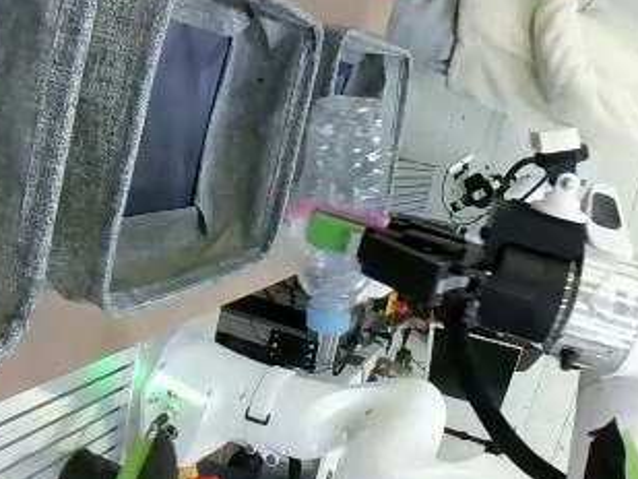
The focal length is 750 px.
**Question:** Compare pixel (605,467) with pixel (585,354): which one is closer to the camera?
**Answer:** pixel (605,467)

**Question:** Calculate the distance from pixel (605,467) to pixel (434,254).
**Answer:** approximately 359mm

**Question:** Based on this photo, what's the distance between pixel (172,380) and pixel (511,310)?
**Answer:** approximately 620mm

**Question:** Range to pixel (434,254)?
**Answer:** approximately 477mm

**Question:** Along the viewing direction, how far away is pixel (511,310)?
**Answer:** approximately 477mm

